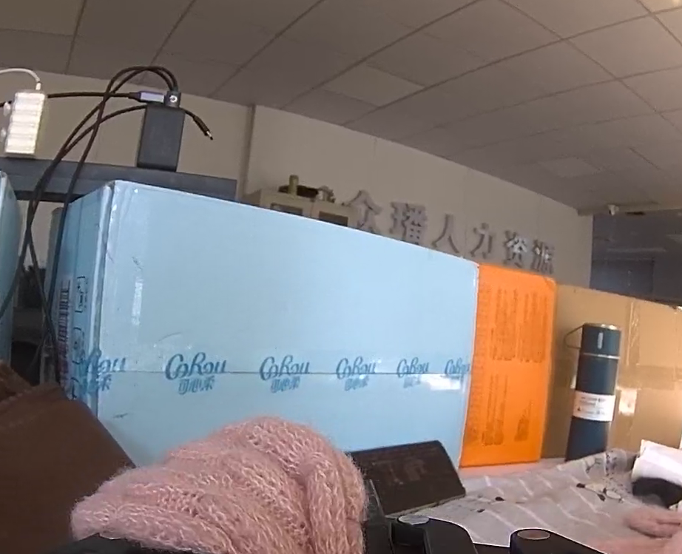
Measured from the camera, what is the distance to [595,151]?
443.7 centimetres

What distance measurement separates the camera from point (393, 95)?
397.1cm

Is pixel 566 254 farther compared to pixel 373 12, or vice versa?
pixel 566 254

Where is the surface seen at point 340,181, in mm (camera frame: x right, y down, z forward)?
(-2, -817, 4677)

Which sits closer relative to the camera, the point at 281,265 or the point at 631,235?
the point at 281,265

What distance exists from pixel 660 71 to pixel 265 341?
3.407 meters

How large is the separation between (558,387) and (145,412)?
0.634 metres

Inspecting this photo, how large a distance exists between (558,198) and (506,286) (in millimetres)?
5763

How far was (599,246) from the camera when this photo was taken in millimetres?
6469

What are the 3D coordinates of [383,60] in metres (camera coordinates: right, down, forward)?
(0.277, -1.425, 3.416)

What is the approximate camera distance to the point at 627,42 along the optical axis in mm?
2634

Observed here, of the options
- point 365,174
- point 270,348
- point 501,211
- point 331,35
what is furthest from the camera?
point 501,211

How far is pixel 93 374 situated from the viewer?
1.156ft

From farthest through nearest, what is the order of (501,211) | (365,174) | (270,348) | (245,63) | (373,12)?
(501,211), (365,174), (245,63), (373,12), (270,348)

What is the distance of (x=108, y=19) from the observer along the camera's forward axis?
9.448 ft

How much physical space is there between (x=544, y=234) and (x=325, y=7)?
408.6 centimetres

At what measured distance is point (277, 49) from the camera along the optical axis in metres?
3.346

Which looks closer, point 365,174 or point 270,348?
point 270,348

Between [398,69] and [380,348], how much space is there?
10.960ft

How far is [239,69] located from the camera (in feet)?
12.008

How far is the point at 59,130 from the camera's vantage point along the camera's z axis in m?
3.552

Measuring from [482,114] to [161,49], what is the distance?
239.4 centimetres

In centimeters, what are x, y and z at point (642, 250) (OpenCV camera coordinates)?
(368.6, -44.1, 608.4)
